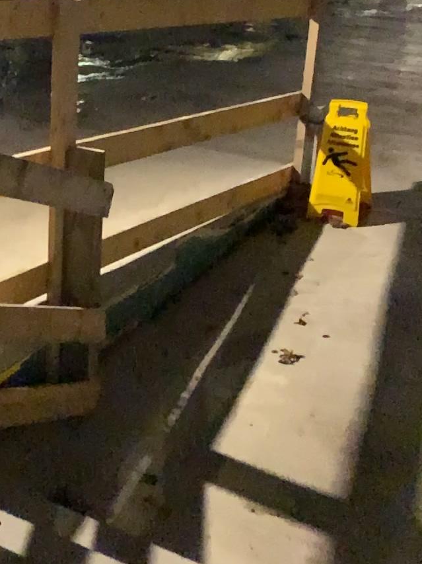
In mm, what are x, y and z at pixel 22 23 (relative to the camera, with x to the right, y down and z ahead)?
(-603, -827, 3303)

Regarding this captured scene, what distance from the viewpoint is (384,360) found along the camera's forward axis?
4.43 meters

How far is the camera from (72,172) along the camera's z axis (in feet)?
11.8

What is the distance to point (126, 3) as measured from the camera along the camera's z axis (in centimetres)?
402

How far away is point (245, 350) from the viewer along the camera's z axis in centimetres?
448

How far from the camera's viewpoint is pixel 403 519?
139 inches

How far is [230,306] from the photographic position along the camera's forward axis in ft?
15.7

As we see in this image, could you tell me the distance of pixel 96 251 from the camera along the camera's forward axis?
4.19 metres

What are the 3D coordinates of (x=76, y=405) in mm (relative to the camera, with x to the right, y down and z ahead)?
(-489, 449, 3819)

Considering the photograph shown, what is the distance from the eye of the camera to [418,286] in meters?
4.99

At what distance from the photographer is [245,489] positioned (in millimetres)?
3629
